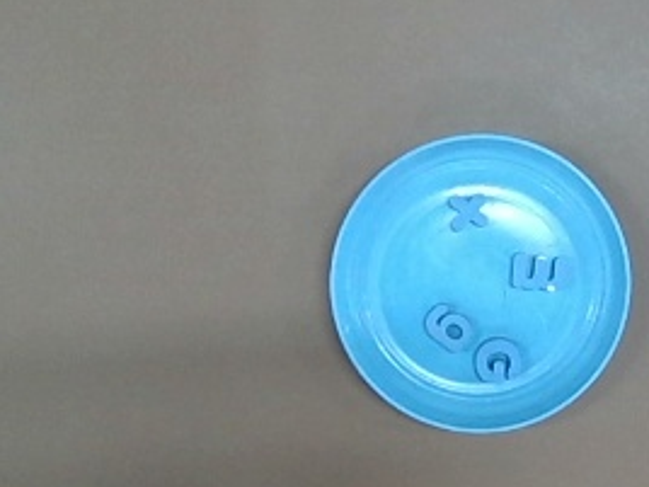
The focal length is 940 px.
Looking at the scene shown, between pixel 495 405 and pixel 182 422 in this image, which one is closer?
pixel 495 405

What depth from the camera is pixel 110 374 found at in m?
0.675

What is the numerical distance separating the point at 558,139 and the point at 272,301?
0.731ft

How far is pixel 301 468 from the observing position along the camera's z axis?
0.658m

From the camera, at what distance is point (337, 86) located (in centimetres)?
64.1

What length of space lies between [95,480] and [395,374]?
0.230 m

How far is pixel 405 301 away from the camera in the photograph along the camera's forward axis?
0.638 meters

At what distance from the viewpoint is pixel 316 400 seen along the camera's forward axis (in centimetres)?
65.4

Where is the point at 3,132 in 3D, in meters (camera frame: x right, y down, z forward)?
(-0.213, -0.073, 0.676)

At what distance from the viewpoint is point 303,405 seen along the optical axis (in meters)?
0.656

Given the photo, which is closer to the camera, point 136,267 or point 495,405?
point 495,405

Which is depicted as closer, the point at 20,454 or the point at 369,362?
the point at 369,362

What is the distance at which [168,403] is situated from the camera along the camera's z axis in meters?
0.670

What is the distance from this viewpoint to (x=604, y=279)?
2.005 feet

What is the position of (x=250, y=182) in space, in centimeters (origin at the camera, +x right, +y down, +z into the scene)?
(-4.8, -3.9, 65.3)

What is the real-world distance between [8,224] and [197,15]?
7.56 inches

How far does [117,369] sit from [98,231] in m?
0.096

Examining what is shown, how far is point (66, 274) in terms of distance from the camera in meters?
0.676

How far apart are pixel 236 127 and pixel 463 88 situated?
15.4 centimetres

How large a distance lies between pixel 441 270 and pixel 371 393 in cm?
9.9

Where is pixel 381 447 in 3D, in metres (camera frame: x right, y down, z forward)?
(0.040, 0.143, 0.649)
